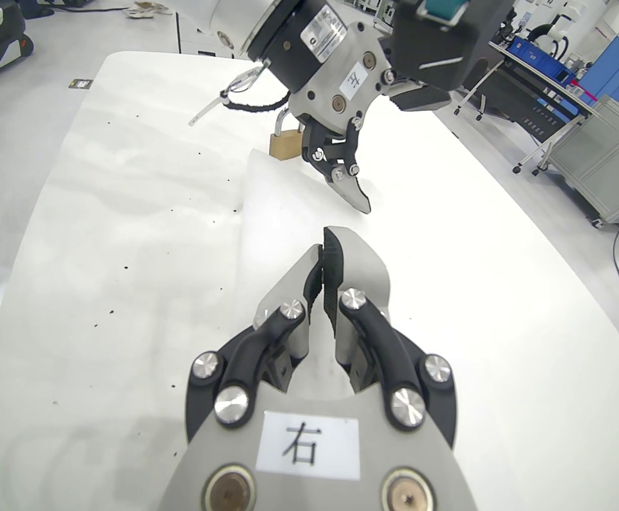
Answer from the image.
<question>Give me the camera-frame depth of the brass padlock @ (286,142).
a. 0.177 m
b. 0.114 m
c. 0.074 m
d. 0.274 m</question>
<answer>d</answer>
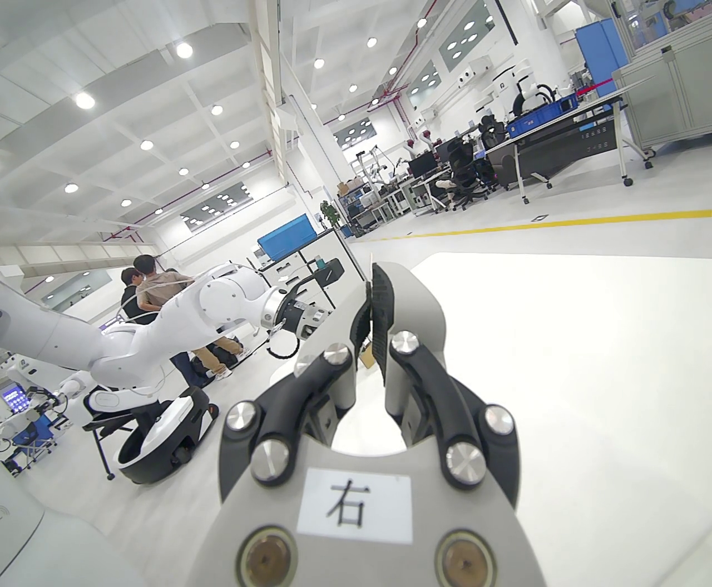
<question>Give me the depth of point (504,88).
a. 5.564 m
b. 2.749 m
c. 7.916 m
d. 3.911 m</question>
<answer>d</answer>
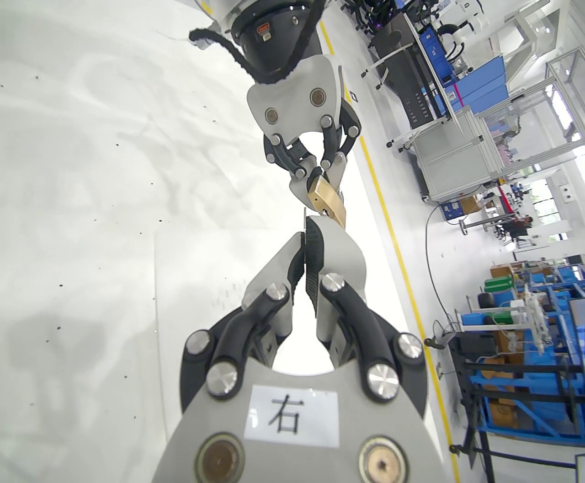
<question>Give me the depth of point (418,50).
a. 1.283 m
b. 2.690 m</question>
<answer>b</answer>
